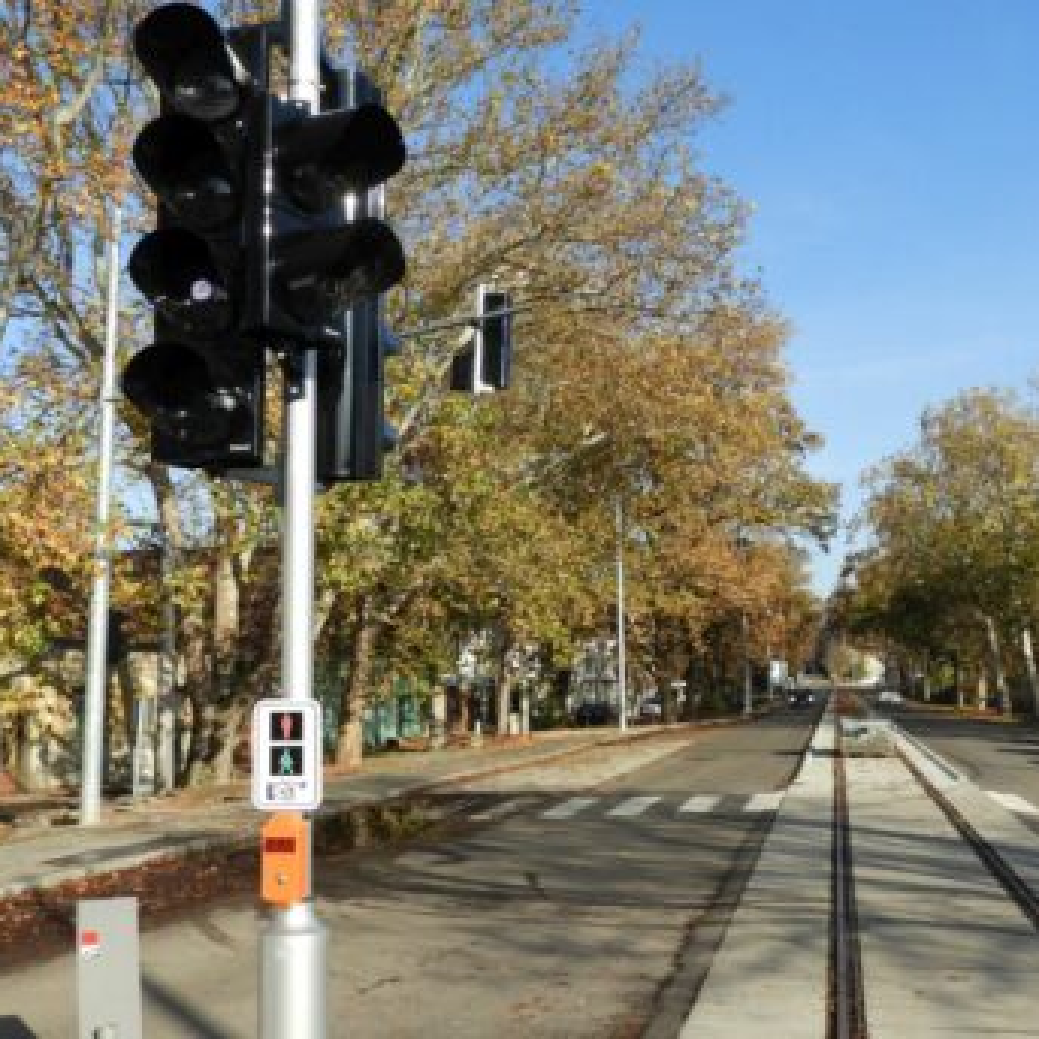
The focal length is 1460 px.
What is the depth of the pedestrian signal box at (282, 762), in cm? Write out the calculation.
Edge pixels: (286, 697), (286, 812)
Real span ≈ 38.0 cm
Span in the image = 812 - 697 = 115 px
Distance = focal length * real span / span in the image = 1460 * 38.0 / 115 = 482.4 cm
